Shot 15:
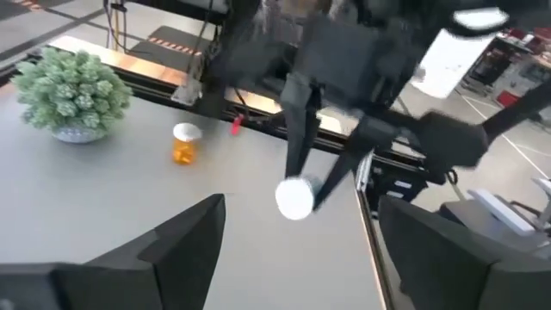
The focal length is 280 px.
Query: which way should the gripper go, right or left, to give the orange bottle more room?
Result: right
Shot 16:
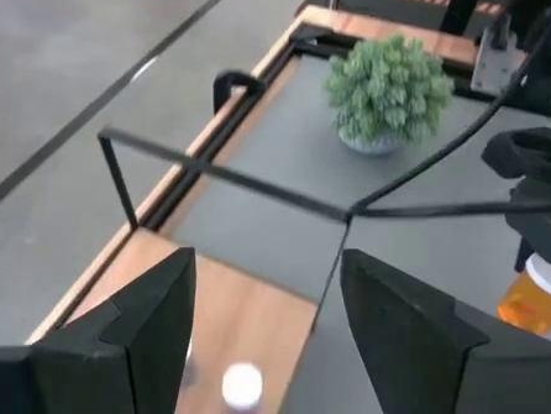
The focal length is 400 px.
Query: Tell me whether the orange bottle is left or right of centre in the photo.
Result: right
